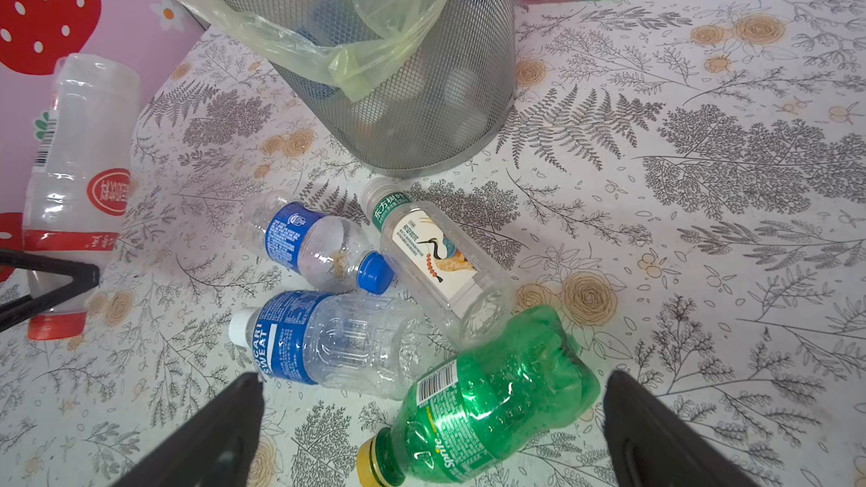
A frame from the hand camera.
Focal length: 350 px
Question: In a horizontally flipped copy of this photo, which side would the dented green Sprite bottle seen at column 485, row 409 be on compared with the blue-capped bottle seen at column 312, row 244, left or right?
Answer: left

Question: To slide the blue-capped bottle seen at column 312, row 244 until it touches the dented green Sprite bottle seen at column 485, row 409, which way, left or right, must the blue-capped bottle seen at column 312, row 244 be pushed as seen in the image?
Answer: right

